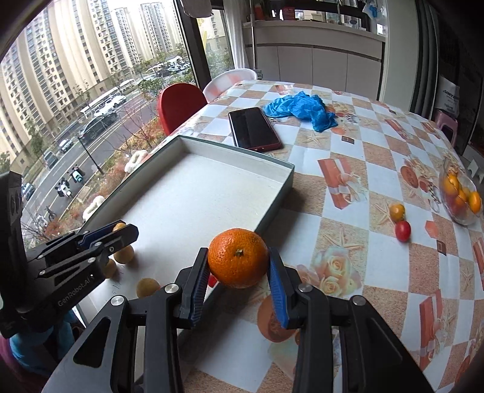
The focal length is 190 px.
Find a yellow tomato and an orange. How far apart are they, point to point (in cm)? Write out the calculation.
Yellow tomato: pixel (397, 210), depth ≈ 16.5 cm
Orange: pixel (237, 253), depth ≈ 10.0 cm
Gap in the image plane ≈ 19.6 cm
Depth gap = 16.5 - 10.0 = 6.5 cm
Straight-line distance = √(gap in the image plane² + depth gap²) = √(19.6² + 6.5²) = 20.6 cm
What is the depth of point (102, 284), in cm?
17.7
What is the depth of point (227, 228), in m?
0.208
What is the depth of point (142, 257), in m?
0.197
